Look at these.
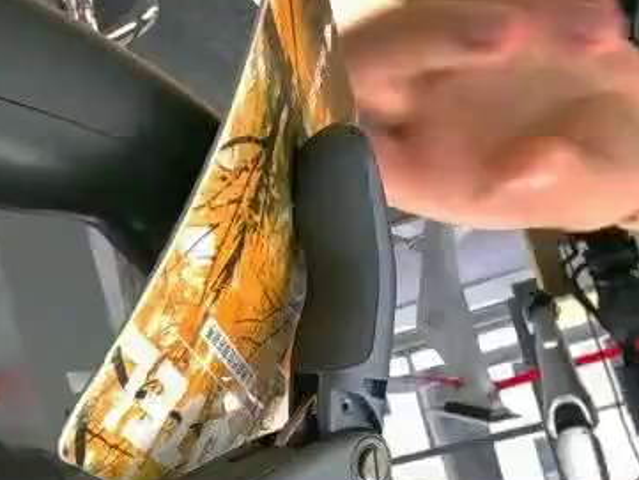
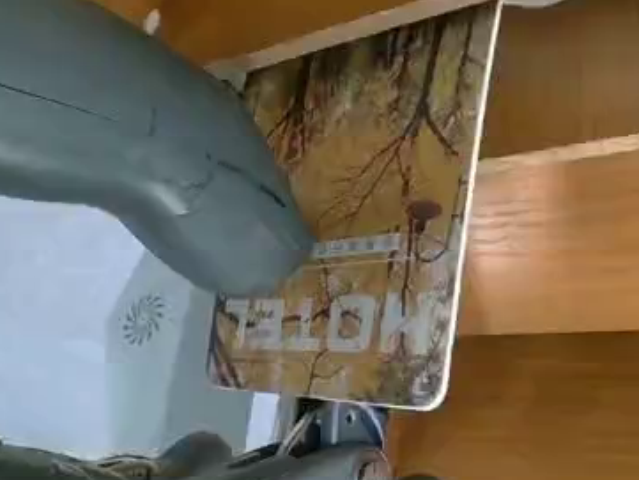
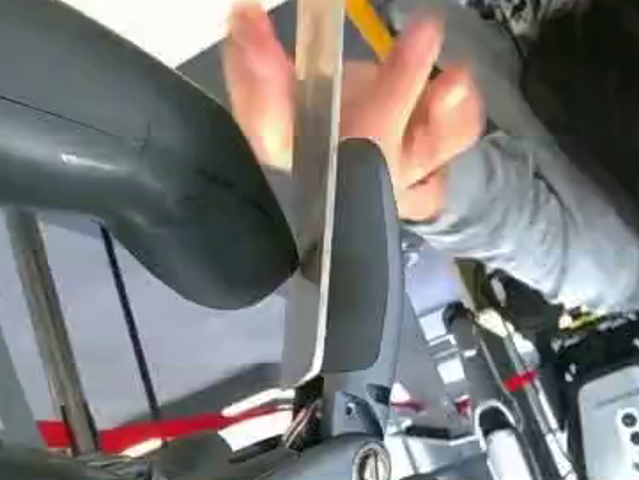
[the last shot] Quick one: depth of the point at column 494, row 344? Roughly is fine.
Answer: That's 194 cm.
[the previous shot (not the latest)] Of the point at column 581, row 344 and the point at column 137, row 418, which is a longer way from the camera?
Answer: The point at column 137, row 418, it's more distant.
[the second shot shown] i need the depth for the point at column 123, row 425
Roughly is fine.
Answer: Depth: 112 cm.
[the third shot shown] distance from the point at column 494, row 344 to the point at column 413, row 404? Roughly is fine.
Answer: Approximately 137 cm.
